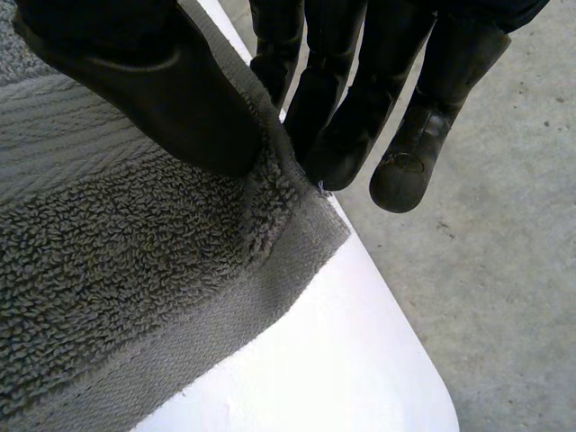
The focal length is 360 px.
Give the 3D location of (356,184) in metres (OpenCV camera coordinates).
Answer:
(0.102, -0.040, 0.506)

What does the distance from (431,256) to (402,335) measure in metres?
0.114

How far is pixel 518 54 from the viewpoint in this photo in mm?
405

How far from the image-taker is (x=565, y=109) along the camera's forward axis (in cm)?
39.9

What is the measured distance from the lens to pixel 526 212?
0.433m

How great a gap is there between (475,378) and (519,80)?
1.305 feet

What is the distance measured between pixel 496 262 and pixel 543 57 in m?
0.248

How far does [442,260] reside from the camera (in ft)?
1.583

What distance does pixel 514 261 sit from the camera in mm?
449

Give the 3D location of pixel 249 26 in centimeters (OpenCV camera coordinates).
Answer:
(-5.2, -27.6, 52.2)

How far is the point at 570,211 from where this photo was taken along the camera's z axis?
41.6 centimetres

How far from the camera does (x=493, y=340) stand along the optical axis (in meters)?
0.477

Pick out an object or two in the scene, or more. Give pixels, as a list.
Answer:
- towel (117, 280)

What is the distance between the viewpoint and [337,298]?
1.253ft

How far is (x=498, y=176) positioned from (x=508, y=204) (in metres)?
0.037
